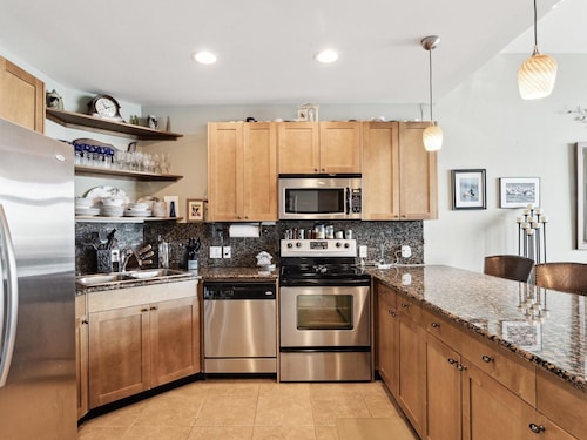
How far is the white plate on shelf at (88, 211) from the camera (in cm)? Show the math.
Endpoints: (75, 212), (99, 212)
Real size ≈ 20.2 cm
Size in the image = 99 − 75 = 24 px
Focal length ≈ 330 px
Distance from the camera = focal length × real size ÷ size in the image = 330 × 20.2 ÷ 24 = 277.8 cm
